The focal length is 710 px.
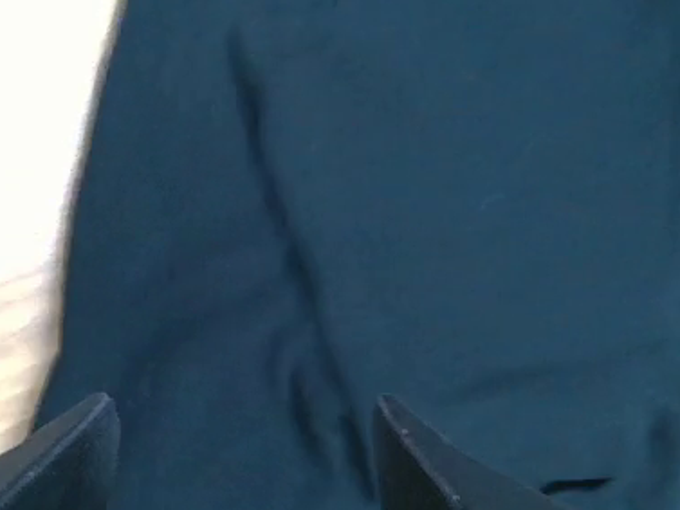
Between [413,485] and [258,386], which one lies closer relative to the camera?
[413,485]

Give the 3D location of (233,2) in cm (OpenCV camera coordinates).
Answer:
(-3.7, -8.7, 25.1)

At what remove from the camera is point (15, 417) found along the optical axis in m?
0.209

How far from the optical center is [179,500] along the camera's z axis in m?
0.231

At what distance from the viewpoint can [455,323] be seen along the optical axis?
0.289 metres

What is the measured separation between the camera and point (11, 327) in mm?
211

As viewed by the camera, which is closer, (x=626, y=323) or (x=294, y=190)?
(x=294, y=190)

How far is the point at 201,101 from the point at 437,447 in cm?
16.3

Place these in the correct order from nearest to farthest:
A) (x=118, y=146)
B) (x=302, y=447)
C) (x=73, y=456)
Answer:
1. (x=73, y=456)
2. (x=118, y=146)
3. (x=302, y=447)

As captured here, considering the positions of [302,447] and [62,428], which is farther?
[302,447]

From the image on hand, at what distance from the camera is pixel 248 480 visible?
0.797 ft

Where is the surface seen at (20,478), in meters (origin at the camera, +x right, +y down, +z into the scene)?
(-0.048, 0.034, 0.100)

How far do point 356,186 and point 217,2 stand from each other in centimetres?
8.1

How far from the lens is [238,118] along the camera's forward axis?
25.0 centimetres

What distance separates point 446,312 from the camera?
287 mm

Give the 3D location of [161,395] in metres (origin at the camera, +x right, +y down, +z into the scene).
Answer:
(-0.060, 0.047, 0.231)

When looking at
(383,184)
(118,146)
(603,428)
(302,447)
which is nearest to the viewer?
(118,146)

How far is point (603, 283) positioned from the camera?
328 mm

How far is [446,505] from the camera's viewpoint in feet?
0.312

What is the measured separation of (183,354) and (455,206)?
0.126 metres

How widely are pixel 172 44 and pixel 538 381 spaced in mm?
200

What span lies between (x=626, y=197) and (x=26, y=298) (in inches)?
10.29

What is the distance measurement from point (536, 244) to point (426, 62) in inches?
3.53
